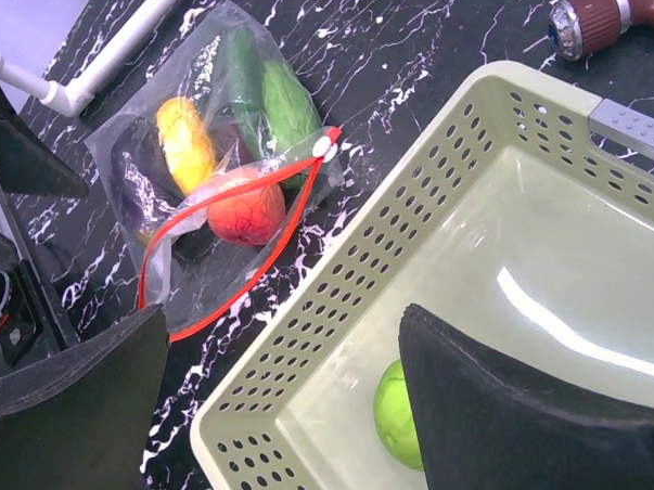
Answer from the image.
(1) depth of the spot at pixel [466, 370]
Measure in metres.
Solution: approx. 0.095 m
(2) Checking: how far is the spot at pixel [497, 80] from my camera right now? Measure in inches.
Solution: approx. 10.3 in
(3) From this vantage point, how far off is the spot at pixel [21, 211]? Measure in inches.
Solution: approx. 25.0 in
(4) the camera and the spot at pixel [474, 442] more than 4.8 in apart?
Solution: no
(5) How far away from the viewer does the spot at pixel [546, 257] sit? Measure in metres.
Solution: approx. 0.300 m
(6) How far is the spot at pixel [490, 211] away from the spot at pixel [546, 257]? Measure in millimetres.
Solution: approx. 46 mm
